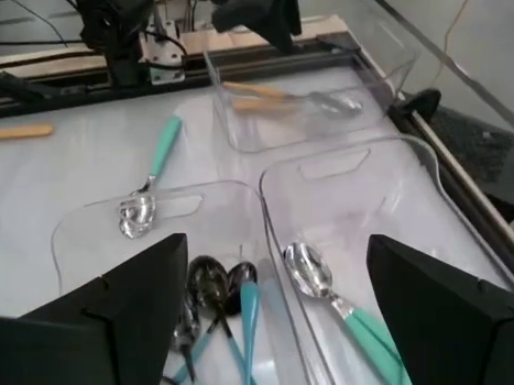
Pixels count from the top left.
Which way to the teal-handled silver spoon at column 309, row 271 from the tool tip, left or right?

right

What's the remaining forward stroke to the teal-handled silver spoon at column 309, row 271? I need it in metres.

0.209 m

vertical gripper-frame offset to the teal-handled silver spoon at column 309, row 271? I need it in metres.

0.147 m down

